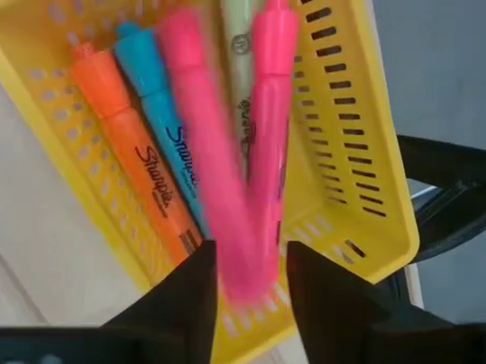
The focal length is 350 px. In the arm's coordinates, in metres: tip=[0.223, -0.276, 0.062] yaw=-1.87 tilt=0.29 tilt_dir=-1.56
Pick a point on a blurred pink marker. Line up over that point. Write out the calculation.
Blurred pink marker: at (223, 182)
Going straight down, the gripper lands at: (221, 216)
Gap right in the image ≈ 0.001 m
Gap up in the image ≈ 0.015 m
Image right, in the arm's axes = (cos(yaw), sin(yaw)) = (cos(-1.87), sin(-1.87)) = (-0.295, -0.956)
Image up, in the arm's axes = (-sin(yaw), cos(yaw)) = (0.956, -0.295)
Move = gap right * image right + gap up * image up = 0.001 * (-0.295, -0.956) + 0.015 * (0.956, -0.295) = (0.014, -0.005) m
Target = tip + move = (0.223, -0.276) + (0.014, -0.005) = (0.237, -0.281) m
Distance to move = sqrt(0.014^2 + (-0.005)^2) = 0.015 m
Lined up to begin with (within 0.02 m)? 0.015 < 0.02, so yes
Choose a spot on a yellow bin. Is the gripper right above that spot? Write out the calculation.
Yellow bin: at (344, 126)
Going straight down, the gripper lands at: (221, 216)
Gap right in the image ≈ 0.055 m
Gap up in the image ≈ 0.035 m
Image right, in the arm's axes = (cos(yaw), sin(yaw)) = (cos(-1.87), sin(-1.87)) = (-0.295, -0.956)
Image up, in the arm's axes = (-sin(yaw), cos(yaw)) = (0.956, -0.295)
Move = gap right * image right + gap up * image up = 0.055 * (-0.295, -0.956) + 0.035 * (0.956, -0.295) = (0.017, -0.063) m
Target = tip + move = (0.223, -0.276) + (0.017, -0.063) = (0.240, -0.339) m
Distance to move = sqrt(0.017^2 + (-0.063)^2) = 0.065 m
Lined up (within 0.02 m)? 0.065 >= 0.02, so no
